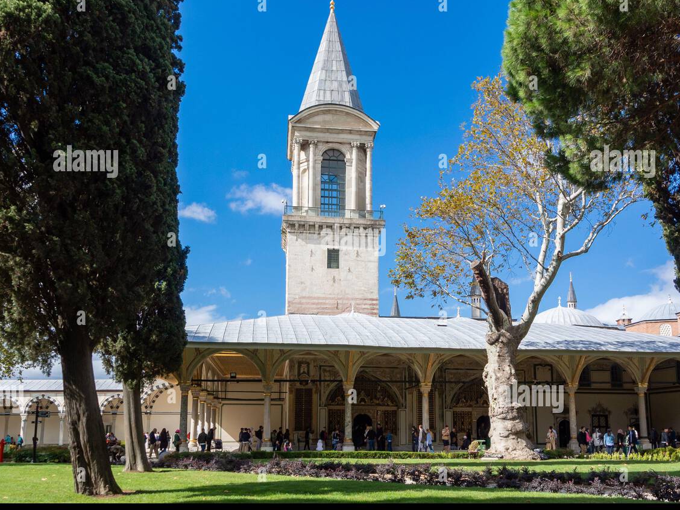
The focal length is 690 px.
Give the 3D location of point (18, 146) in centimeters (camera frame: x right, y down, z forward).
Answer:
(-458, -155, 996)

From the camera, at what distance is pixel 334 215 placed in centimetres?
3906

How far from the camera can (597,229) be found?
59.8 ft

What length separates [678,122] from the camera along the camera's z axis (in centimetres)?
1212

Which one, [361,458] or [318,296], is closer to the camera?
[361,458]

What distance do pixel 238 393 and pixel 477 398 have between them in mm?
10843

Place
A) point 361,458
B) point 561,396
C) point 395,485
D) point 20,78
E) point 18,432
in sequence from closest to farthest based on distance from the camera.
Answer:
point 20,78
point 395,485
point 361,458
point 561,396
point 18,432

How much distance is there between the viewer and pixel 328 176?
39.6 m

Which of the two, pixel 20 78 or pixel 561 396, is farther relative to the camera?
pixel 561 396

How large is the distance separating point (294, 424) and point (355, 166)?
15.9 m

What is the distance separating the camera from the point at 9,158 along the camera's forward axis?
9577mm

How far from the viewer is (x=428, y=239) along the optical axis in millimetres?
20731

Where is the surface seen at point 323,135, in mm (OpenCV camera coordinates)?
(-933, -6731, 39225)

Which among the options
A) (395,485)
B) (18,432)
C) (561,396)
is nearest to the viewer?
(395,485)

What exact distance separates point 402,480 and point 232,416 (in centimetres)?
2014

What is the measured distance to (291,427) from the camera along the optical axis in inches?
1162

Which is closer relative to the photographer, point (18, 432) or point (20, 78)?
point (20, 78)

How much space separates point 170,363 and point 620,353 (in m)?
17.1

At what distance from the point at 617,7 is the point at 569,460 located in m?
13.5

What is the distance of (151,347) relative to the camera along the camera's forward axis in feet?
51.1

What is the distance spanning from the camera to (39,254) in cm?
957

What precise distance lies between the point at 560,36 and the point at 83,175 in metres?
7.21

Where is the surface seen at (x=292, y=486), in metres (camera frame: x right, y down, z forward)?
(-0.81, 3.94, 11.72)
